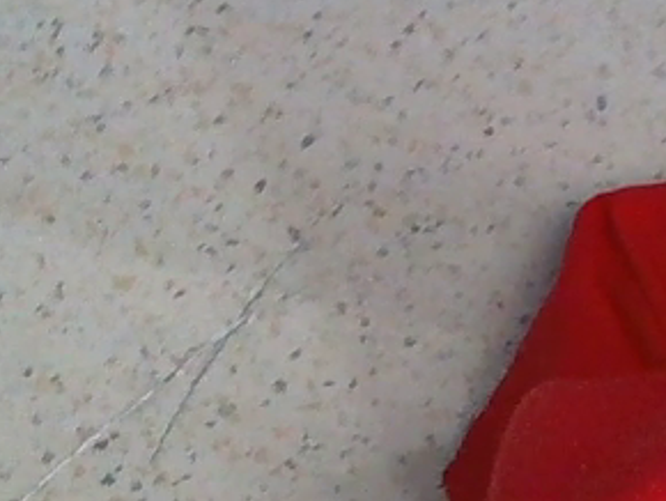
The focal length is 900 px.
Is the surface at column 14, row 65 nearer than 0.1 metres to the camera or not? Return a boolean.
False
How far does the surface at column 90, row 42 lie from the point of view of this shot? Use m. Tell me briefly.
It's 0.247 metres away.
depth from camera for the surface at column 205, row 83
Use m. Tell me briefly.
Roughly 0.250 metres.
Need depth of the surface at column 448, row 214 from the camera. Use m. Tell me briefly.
0.252 metres, roughly.
